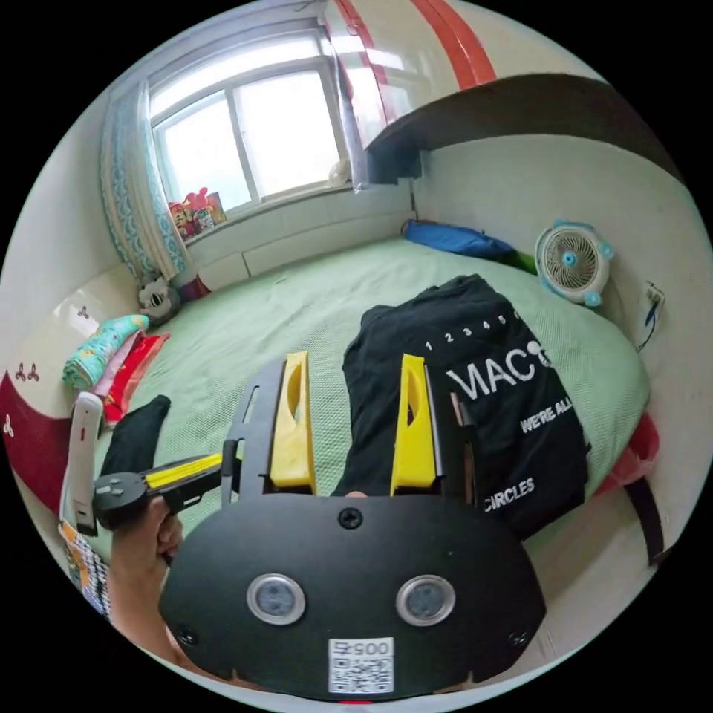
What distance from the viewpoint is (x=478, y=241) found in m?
0.748

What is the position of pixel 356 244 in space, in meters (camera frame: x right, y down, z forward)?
(-0.018, -0.825, 1.329)

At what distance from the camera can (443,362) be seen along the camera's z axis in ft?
0.766

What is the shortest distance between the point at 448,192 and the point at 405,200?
0.409 metres

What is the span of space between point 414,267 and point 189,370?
3.063 feet

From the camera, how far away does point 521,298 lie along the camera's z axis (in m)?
0.500

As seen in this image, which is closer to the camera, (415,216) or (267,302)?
(267,302)

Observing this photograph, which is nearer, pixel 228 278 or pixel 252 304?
pixel 252 304

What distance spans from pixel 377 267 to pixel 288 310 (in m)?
0.447

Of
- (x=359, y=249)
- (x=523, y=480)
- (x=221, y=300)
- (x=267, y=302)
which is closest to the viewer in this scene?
(x=523, y=480)

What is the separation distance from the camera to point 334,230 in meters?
1.266

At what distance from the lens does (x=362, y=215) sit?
4.103 feet

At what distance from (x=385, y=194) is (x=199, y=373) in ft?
5.099

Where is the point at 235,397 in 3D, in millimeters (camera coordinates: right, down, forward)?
(-285, 80, 426)

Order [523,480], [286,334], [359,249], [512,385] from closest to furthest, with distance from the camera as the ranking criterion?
[523,480] → [512,385] → [286,334] → [359,249]

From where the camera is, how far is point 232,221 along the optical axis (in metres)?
1.037

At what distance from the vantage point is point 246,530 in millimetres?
39

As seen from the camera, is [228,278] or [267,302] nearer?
[267,302]

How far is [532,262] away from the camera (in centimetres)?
66.3

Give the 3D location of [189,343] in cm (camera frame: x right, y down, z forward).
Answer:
(-72.6, -8.2, 71.4)

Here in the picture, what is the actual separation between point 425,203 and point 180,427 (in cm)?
176.2

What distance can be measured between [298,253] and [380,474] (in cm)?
146.7

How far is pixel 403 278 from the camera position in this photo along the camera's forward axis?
2.396 ft
